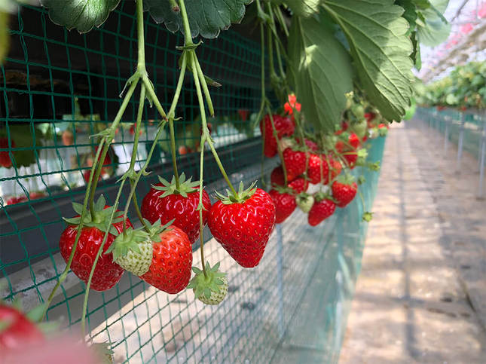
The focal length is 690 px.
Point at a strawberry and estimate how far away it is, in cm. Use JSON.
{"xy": [93, 246], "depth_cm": 35.7}
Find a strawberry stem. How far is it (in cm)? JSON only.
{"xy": [200, 200], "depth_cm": 35.7}
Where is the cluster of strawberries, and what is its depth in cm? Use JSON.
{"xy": [171, 238], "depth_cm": 37.1}
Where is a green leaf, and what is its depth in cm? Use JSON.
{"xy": [319, 71], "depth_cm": 60.1}
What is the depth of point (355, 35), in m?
0.540
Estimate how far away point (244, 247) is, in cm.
41.0
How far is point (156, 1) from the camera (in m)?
0.383
